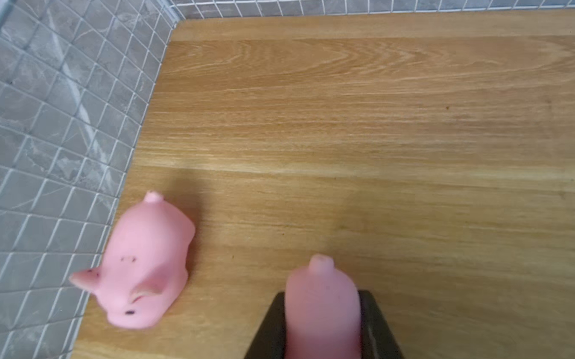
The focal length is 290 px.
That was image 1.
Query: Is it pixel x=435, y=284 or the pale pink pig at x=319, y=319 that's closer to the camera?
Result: The pale pink pig at x=319, y=319.
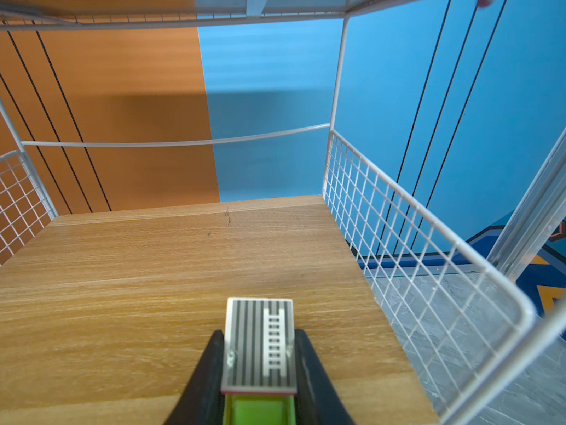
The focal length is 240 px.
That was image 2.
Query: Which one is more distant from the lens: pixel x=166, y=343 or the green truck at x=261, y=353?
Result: Pixel x=166, y=343.
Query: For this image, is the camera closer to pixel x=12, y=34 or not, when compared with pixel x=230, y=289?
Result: No.
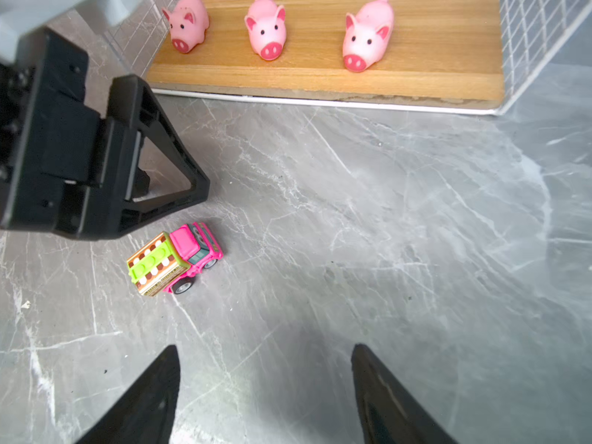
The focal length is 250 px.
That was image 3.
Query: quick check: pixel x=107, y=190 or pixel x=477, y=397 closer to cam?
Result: Pixel x=107, y=190.
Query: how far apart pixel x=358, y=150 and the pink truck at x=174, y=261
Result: Around 147 mm.
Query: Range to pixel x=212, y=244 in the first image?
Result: Around 143 mm.
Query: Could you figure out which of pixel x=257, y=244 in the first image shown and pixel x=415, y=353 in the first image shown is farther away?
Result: Pixel x=257, y=244 in the first image shown.
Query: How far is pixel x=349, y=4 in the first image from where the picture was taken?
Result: Around 152 mm.
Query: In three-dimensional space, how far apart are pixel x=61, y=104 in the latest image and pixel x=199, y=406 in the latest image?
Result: Around 159 mm.
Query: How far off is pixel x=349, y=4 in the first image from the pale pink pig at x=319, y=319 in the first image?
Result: Around 149 mm.
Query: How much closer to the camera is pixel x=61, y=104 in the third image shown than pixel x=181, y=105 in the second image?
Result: 254 mm.
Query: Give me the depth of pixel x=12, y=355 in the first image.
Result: Around 133 mm.
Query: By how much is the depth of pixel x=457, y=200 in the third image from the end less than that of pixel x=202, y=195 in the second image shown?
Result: 299 mm.
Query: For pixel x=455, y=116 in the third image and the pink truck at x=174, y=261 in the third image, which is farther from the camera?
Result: Pixel x=455, y=116 in the third image.
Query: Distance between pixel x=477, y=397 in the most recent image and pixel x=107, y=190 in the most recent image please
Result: Around 197 mm.
